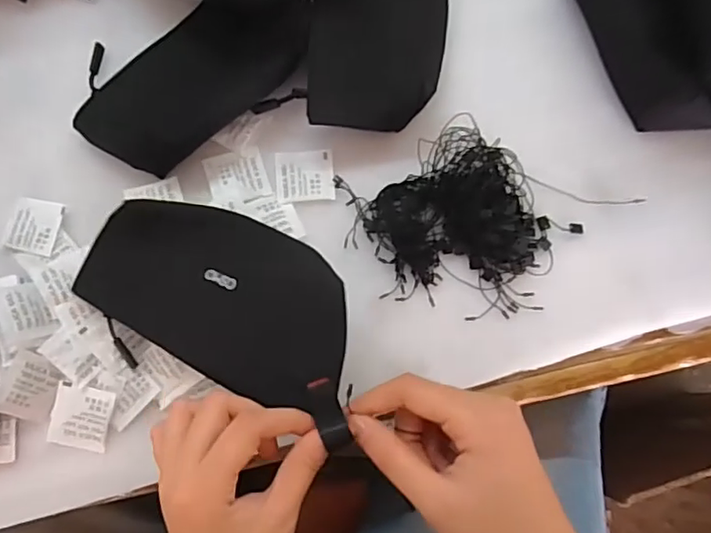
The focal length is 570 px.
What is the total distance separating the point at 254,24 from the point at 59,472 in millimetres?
336

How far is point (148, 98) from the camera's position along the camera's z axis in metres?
0.414

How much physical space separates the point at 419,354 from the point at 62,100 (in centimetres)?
32.3

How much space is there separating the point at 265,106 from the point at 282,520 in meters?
0.283

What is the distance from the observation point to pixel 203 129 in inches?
16.28

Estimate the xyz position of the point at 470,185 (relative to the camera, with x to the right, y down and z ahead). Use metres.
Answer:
(0.077, -0.055, 0.396)

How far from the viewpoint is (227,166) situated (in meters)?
0.414

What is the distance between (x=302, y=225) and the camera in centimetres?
40.6

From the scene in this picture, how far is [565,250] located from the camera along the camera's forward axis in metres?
0.420

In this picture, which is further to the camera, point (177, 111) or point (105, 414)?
point (177, 111)

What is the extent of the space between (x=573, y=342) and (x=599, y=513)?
0.562 feet

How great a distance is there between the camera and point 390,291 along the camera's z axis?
15.89 inches

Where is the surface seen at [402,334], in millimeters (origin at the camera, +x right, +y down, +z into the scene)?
(31, 48, 399)

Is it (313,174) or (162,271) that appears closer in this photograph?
(162,271)

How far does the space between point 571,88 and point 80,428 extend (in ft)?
1.422

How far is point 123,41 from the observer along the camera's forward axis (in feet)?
1.432

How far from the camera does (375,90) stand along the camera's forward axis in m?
0.415

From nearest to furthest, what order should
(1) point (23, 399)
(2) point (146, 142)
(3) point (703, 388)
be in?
(1) point (23, 399), (2) point (146, 142), (3) point (703, 388)

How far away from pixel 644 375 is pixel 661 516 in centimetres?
82.3

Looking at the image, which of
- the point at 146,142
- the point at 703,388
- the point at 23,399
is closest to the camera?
the point at 23,399

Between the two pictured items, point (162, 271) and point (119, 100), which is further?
point (119, 100)

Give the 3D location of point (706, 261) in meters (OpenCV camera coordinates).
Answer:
(0.248, -0.002, 0.425)

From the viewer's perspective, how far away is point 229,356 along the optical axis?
0.351 metres
